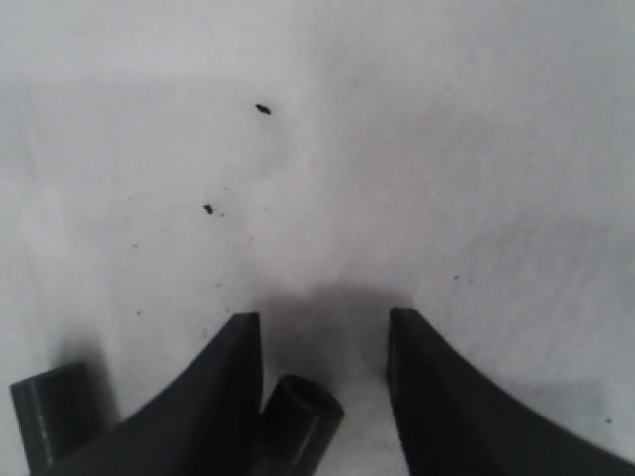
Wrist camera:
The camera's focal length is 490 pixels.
Straight-line distance, the surface at (248,195) to the black sleeve at (303,416): 5.7 centimeters.
Between the black sleeve at (303,416) and the surface at (98,237), the one that comes first in depth is the black sleeve at (303,416).
The segment joining the surface at (98,237) and the surface at (233,171) has a length of 4.1 centimeters.
